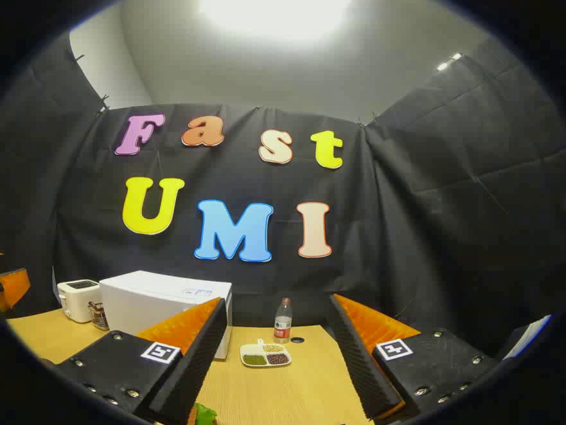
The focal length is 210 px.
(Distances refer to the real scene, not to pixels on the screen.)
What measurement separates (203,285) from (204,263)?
17.6cm

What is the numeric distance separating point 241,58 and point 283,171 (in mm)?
1799

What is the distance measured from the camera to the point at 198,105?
3.374 ft

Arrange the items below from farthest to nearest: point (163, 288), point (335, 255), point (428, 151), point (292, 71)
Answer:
point (292, 71), point (335, 255), point (428, 151), point (163, 288)

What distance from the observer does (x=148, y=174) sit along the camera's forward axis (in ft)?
2.83

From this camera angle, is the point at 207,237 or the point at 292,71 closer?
the point at 207,237

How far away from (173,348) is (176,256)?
0.88 m

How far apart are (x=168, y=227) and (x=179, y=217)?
7.6cm

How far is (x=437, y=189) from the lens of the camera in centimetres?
68.2

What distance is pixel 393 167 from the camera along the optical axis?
3.126 ft

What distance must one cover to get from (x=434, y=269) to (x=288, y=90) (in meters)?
2.48

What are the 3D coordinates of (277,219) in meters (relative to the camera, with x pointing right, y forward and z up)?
(-0.024, 0.964, -0.038)

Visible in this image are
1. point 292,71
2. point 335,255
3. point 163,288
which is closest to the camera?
point 163,288

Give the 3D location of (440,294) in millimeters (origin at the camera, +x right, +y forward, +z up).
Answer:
(658, 605, -381)

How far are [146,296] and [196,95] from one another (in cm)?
271.7

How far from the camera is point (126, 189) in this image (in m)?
0.81

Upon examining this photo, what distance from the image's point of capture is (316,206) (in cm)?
101.6

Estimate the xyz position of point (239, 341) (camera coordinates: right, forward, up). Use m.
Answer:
(-0.154, 0.611, -0.543)

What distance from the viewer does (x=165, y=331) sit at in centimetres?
8.5

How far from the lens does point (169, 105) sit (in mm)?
980

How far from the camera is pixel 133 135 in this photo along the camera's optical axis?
2.868ft

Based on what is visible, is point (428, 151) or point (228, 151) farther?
point (228, 151)
